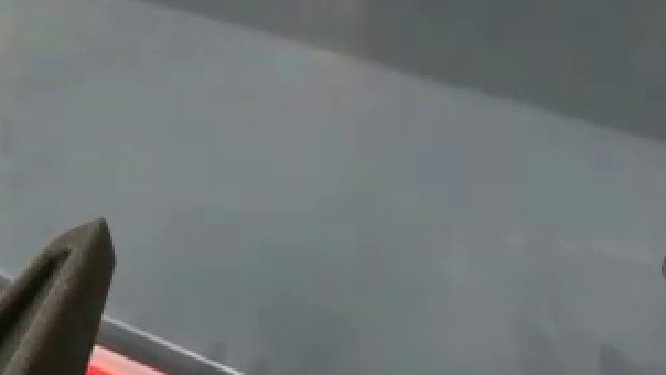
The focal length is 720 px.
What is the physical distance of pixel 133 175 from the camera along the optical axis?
0.736 feet

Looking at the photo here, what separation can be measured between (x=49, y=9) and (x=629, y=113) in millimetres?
216

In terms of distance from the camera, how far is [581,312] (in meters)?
0.194

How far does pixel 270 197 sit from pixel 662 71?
15.3 cm

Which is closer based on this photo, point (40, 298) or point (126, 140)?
point (40, 298)

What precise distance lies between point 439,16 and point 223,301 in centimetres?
15.2

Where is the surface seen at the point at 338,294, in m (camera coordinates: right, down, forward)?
(0.001, 0.030, 0.196)

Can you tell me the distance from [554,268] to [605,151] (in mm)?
54

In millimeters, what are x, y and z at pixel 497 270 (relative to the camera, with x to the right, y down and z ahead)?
(47, 24, 203)

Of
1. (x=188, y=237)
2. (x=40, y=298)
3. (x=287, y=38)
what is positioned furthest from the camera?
(x=287, y=38)

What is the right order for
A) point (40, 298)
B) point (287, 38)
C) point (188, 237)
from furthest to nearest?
point (287, 38), point (188, 237), point (40, 298)

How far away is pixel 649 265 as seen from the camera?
0.205 m

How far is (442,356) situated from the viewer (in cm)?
18.3

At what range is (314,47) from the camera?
0.889ft

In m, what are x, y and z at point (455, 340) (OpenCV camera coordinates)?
(0.032, 0.041, 0.187)

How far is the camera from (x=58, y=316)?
0.326ft

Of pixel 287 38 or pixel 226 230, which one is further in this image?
pixel 287 38

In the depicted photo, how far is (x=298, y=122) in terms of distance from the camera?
0.795ft

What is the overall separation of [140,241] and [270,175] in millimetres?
45

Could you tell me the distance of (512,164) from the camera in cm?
23.2

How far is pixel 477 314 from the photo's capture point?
0.633 ft

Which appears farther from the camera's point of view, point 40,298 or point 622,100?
point 622,100

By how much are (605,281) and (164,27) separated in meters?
0.181
